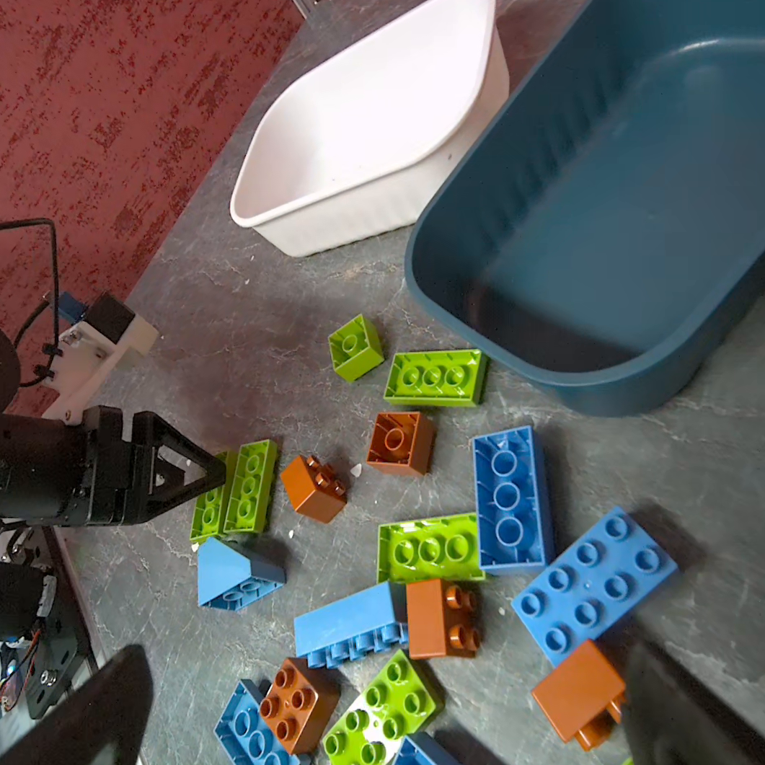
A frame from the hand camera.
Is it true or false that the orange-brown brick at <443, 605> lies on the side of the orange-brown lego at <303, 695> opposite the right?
false
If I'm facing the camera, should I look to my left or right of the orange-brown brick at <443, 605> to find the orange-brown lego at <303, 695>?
right
